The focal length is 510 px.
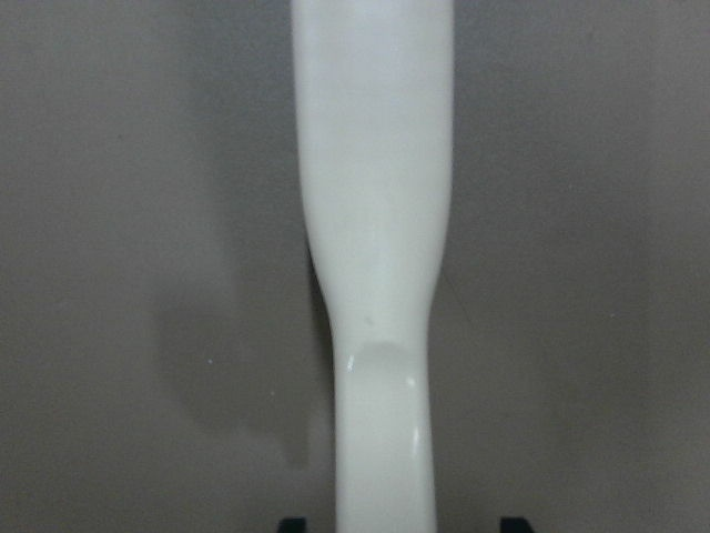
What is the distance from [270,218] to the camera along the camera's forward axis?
18.6cm

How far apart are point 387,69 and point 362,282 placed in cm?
5.4

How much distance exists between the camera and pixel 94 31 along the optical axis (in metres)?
0.180

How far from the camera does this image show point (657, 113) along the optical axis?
182mm

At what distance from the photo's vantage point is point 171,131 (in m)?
0.183

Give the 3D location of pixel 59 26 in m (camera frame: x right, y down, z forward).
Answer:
(-0.105, -0.084, 0.180)

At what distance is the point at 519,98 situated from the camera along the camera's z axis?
0.181m

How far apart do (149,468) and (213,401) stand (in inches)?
1.43

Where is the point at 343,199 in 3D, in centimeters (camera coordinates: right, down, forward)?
(-0.3, -1.7, 13.0)

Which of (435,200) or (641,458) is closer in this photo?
(435,200)

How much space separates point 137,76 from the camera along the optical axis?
0.182m

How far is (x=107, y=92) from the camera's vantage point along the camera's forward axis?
182 millimetres

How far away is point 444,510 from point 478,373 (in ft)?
0.178

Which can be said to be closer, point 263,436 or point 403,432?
point 403,432

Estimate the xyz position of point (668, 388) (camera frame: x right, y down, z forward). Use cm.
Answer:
(11.6, 4.6, 19.0)

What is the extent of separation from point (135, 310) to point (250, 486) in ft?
0.260

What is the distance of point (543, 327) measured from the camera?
189 millimetres

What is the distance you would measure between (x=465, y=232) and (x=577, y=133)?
5.3 cm

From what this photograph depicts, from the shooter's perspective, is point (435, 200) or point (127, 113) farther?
point (127, 113)

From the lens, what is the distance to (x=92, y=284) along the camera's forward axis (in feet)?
0.618

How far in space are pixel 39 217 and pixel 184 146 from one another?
0.196 feet
